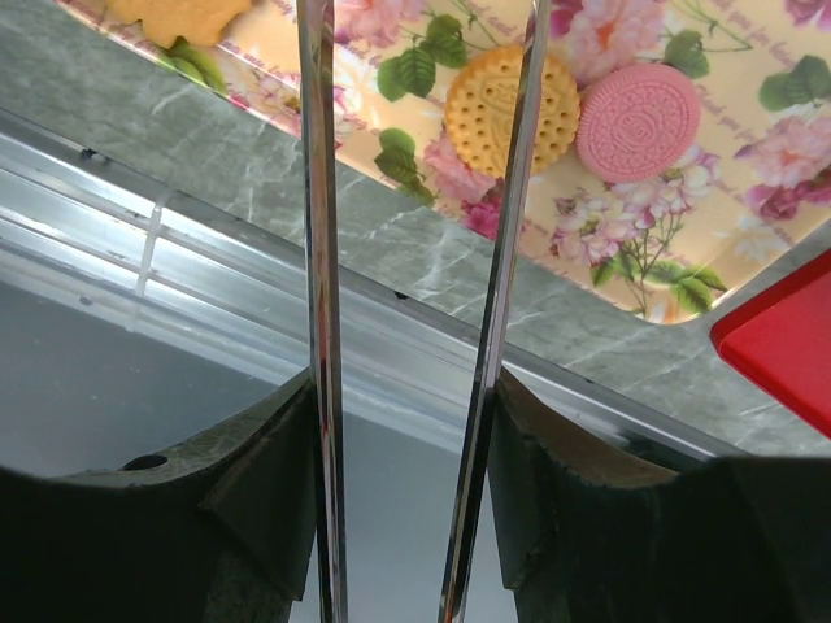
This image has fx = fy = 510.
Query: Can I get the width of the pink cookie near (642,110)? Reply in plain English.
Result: 4.3 cm or so.
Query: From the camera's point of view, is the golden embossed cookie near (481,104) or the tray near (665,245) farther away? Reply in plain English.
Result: The tray is the farther one.
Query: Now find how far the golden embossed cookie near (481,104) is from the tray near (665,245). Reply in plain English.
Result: Around 11.0 cm.
